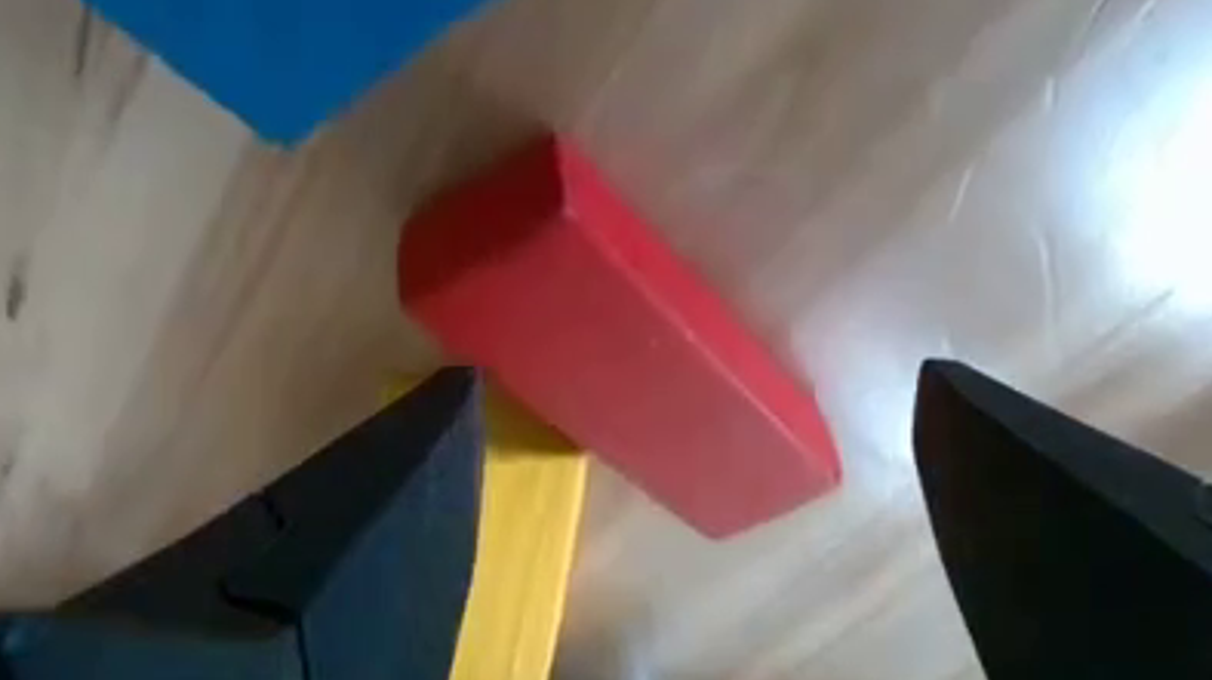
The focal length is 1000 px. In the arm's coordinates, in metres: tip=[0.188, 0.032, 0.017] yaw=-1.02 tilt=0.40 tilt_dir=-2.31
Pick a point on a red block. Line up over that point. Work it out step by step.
Red block: pixel (613, 343)
Where the gripper would land: (677, 262)
Gap right in the image ≈ -0.009 m
Gap up in the image ≈ -0.006 m
Image right, in the arm's axes = (cos(yaw), sin(yaw)) = (cos(-1.02), sin(-1.02)) = (0.523, -0.852)
Image up, in the arm's axes = (-sin(yaw), cos(yaw)) = (0.852, 0.523)
Move = gap right × image right + gap up × image up = -0.009 × (0.523, -0.852) + (-0.006) × (0.852, 0.523) = (-0.010, 0.005) m
Target = tip + move = (0.188, 0.032) + (-0.010, 0.005) = (0.178, 0.037) m
Length of the move = √((-0.010)² + 0.005²) = 0.011 m
Lined up before moving (within 0.02 m)? 0.011 < 0.02, so yes
